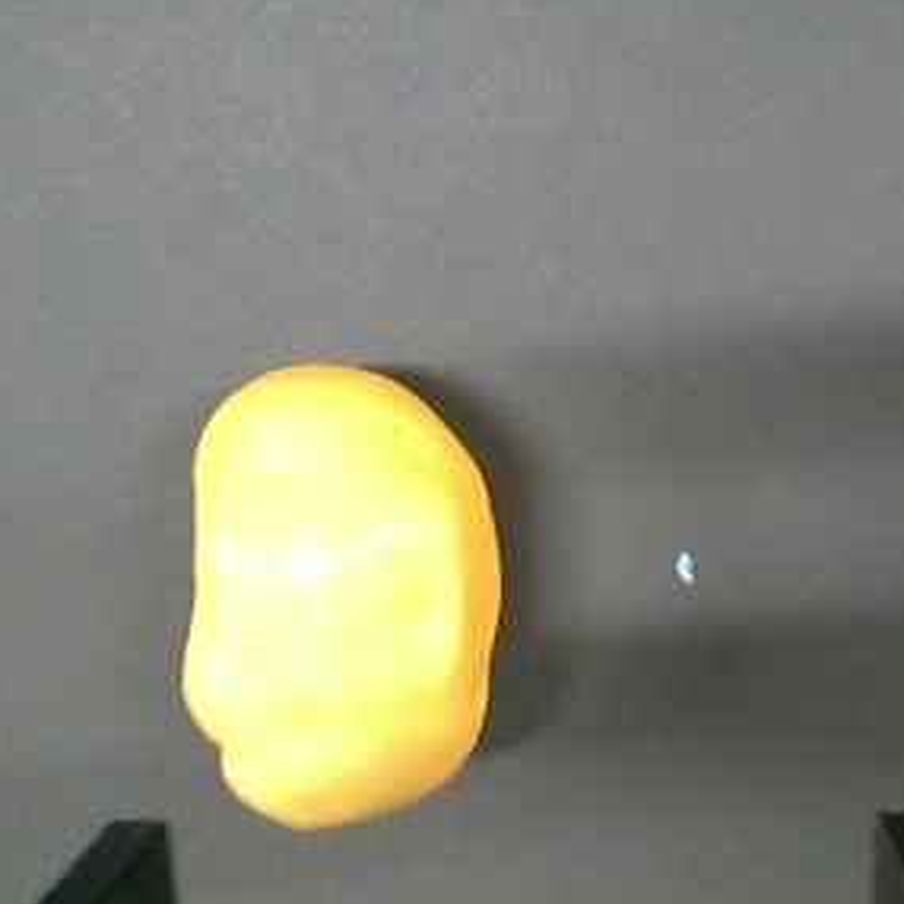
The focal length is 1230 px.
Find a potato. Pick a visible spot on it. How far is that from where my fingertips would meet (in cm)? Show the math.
Where the fingertips would meet: pixel (529, 900), depth ≈ 16.4 cm
Potato: pixel (347, 594), depth ≈ 23.6 cm
Forward = object depth - fingertip depth = 23.6 - 16.4 = 7.2 cm
Right of the fingertips ≈ -3.9 cm
Down from the fingertips ≈ -3.2 cm
Distance = sqrt(forward^2 + right^2 + down^2) = sqrt(7.2^2 + (-3.9)^2 + (-3.2)^2) = 8.8 cm
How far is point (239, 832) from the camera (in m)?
0.296
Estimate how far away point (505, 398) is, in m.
0.273
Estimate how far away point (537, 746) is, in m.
0.289
